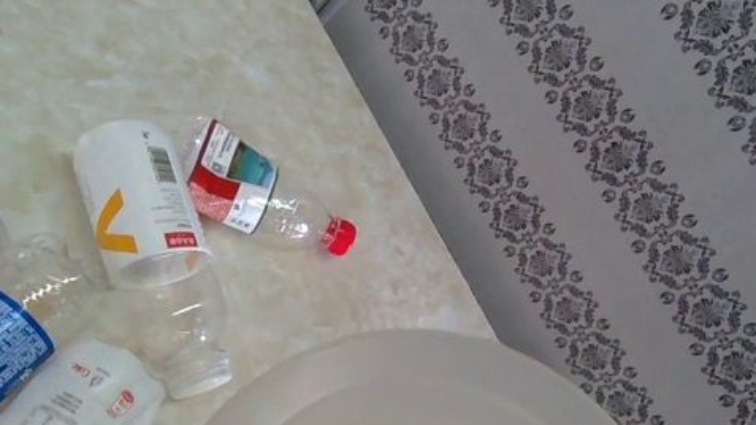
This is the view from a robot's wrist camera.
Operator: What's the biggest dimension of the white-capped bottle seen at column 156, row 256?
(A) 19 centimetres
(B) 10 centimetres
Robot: A
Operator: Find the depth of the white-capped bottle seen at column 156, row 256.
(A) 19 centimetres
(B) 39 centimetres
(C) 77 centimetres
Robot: B
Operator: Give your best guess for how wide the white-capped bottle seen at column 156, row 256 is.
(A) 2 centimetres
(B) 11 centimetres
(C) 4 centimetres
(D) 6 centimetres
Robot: D
